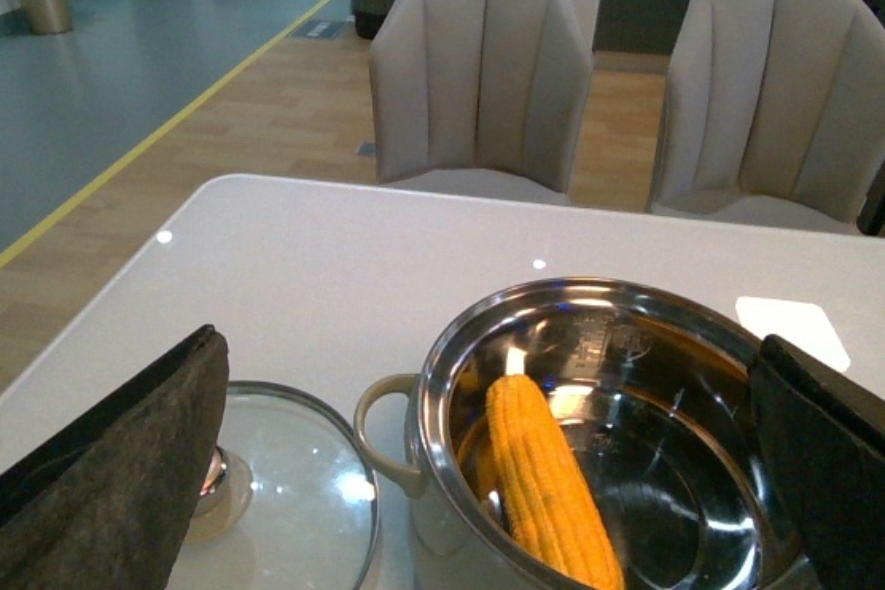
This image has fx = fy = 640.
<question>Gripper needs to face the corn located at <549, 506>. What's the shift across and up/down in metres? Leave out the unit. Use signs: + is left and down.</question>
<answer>[-0.056, 0.228]</answer>
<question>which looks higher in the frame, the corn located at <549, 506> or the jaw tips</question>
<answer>the jaw tips</answer>
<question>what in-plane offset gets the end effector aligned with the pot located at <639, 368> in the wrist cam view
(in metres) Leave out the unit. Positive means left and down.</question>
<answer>[-0.140, 0.242]</answer>
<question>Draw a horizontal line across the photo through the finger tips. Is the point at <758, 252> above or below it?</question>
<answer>above</answer>
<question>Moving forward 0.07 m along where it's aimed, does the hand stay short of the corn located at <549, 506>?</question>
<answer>yes</answer>
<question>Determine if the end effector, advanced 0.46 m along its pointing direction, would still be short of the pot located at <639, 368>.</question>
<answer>no</answer>
